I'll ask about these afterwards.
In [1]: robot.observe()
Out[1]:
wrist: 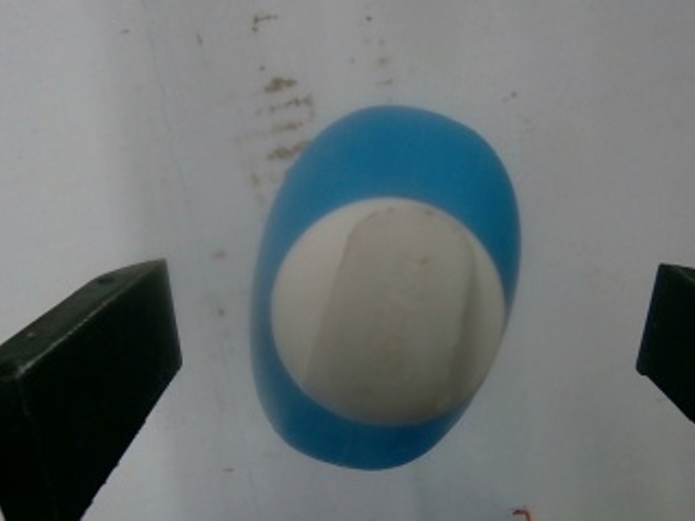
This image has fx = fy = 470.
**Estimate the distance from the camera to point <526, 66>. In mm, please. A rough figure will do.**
236

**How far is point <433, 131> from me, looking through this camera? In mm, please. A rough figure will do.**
240

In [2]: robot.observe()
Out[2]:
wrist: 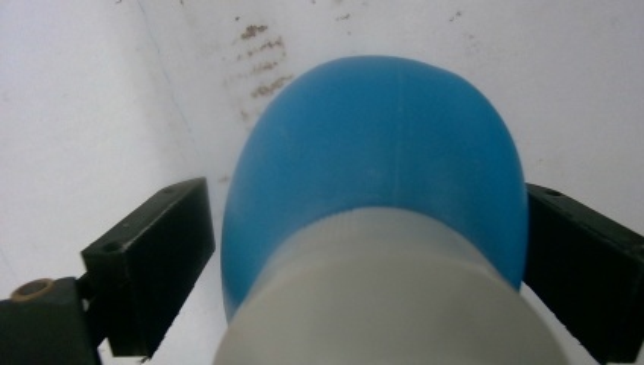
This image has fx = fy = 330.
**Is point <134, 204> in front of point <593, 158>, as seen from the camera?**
no

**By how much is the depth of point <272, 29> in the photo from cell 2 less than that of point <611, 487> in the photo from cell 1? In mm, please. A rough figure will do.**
61

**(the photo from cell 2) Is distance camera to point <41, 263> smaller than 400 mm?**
yes

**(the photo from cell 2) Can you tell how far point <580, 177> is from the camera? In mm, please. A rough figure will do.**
204

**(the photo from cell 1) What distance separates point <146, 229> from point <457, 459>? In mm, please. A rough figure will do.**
215

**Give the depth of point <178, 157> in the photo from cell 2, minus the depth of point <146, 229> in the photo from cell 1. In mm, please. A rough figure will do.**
-39

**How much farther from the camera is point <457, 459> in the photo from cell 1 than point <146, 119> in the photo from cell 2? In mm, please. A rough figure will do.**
46

